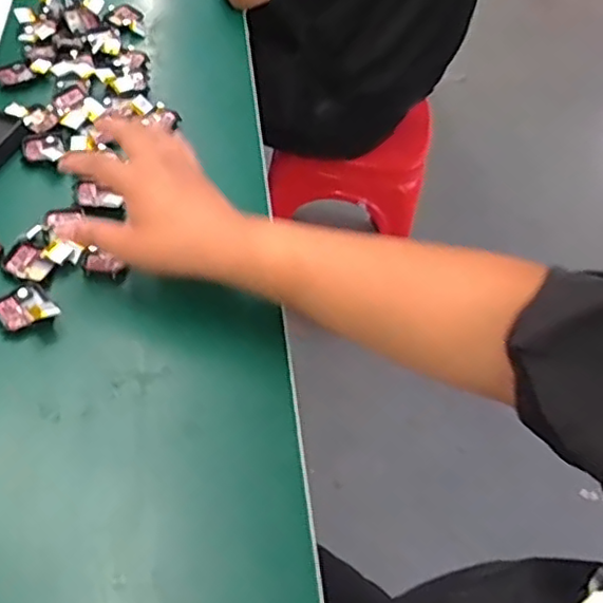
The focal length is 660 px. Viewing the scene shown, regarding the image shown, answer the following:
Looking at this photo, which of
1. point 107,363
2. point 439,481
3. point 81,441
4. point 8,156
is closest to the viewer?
point 81,441

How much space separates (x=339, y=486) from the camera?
4.286ft

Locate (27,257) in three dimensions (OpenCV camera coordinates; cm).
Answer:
(-23.2, -3.7, 52.4)

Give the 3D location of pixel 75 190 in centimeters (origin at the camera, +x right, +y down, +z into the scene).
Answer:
(-21.3, -10.4, 58.7)

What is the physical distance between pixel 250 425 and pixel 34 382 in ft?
0.537

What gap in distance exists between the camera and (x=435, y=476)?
129.5 cm

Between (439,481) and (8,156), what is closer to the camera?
(8,156)

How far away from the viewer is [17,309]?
0.488 meters

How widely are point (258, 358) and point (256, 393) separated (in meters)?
0.030

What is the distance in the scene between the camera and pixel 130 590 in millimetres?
399

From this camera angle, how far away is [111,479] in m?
0.433

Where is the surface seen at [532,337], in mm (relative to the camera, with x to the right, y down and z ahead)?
(126, 19, 401)

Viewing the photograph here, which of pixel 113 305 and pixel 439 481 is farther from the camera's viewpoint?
pixel 439 481

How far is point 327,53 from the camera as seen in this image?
37.69 inches

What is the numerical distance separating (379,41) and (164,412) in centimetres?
69.3

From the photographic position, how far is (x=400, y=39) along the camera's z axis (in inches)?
37.95

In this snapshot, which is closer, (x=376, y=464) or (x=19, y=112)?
(x=19, y=112)

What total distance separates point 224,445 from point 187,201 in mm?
182

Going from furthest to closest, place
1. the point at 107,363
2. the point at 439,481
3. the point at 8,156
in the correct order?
the point at 439,481 > the point at 8,156 > the point at 107,363

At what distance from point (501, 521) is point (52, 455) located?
1.018 m

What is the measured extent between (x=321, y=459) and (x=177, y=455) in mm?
874

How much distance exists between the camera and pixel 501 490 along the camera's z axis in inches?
50.05

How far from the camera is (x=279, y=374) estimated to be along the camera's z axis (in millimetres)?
512
